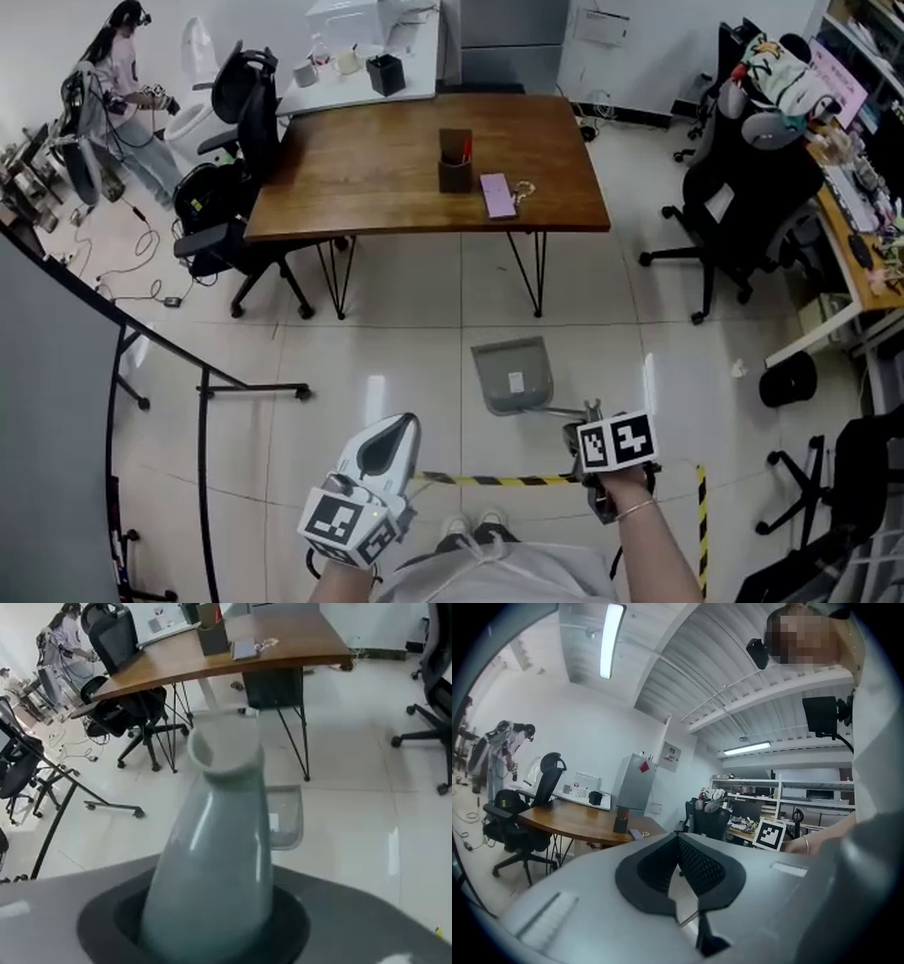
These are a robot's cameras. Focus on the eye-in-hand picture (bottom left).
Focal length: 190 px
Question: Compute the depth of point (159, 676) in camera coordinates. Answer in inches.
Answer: 22 inches.

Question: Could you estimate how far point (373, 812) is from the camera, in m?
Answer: That's 0.87 meters.

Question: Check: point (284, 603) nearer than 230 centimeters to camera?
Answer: Yep.

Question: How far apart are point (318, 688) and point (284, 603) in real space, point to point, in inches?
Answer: 29 inches or so.

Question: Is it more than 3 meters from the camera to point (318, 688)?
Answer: Nope.

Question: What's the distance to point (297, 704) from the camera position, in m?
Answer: Roughly 1.32 meters.

